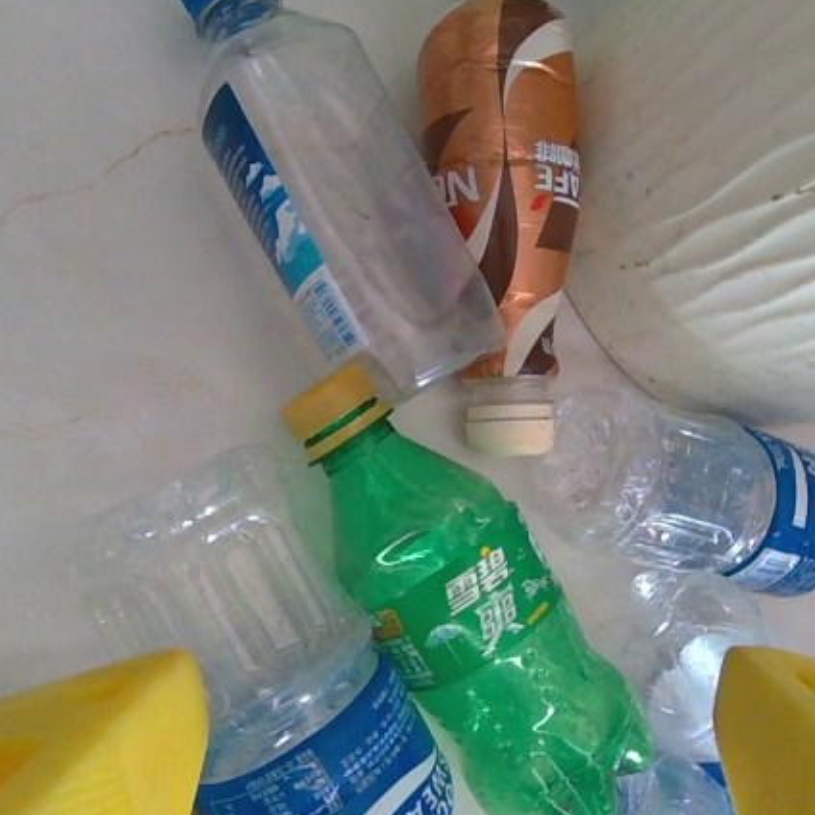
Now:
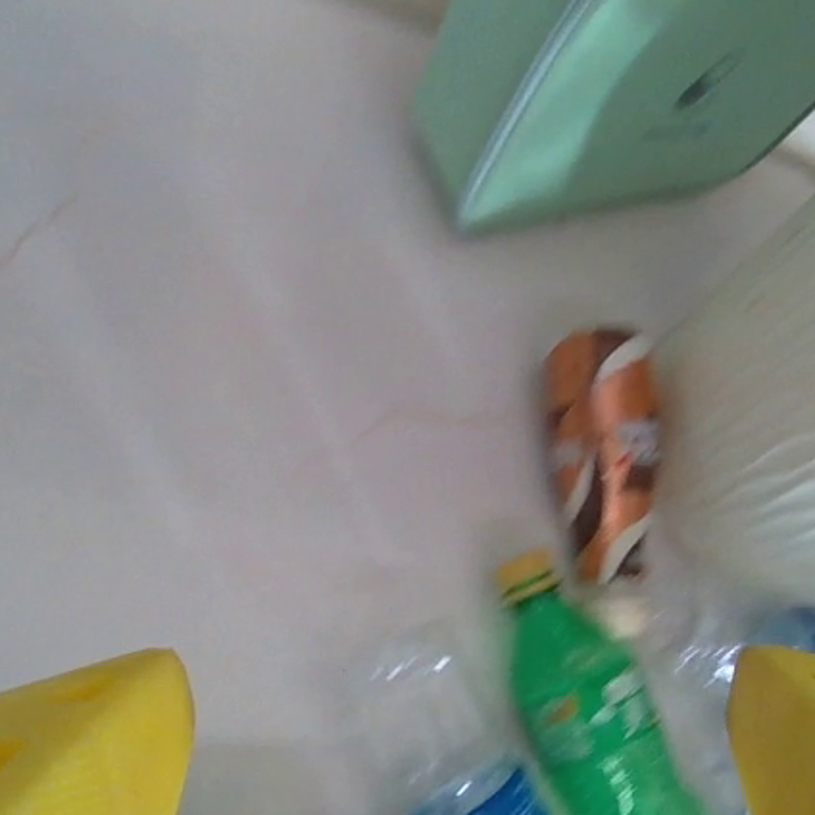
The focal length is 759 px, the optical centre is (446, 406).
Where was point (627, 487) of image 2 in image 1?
[543, 242]
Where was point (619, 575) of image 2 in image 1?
[528, 366]
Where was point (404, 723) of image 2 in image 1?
[191, 614]
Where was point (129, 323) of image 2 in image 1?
out of view
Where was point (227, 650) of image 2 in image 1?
out of view
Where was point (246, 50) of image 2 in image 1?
out of view
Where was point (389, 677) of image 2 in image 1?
[162, 543]
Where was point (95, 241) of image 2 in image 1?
out of view
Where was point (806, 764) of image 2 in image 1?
on the gripper
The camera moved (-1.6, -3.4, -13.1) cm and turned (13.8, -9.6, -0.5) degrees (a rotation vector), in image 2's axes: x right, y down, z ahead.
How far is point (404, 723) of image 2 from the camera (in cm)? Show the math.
Same point in image 1: (191, 614)
Lens distortion: small
Without the rotation = (191, 614) rotated by (-13.8, 9.6, 0.5) degrees = (306, 813)
Disparity in x = 306 - 404 = -98 px
Pixels from centre = 306 - 446 = -140 px
Depth = (focal length * move right - pixels from centre * move ahead) / disparity = (759 * (-1.6) - (-140) * (-13.1)) / (-98) = (-1214.4 - 1834) / (-98) = -3048.4 / (-98) = 31.1 cm
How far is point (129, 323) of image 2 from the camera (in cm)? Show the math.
Same point in image 1: out of view, so can't triangulate
Depth by eye ~ 39.1 cm
